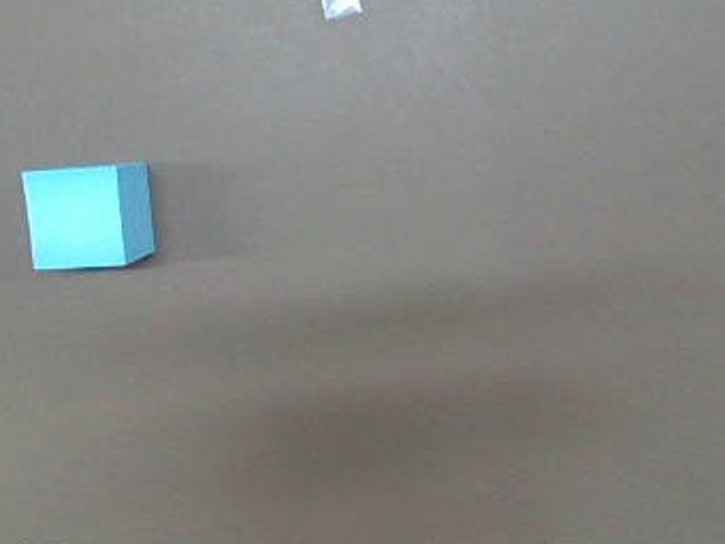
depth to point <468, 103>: 53.8 centimetres
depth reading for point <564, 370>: 57.1 centimetres
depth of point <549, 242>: 55.4 centimetres
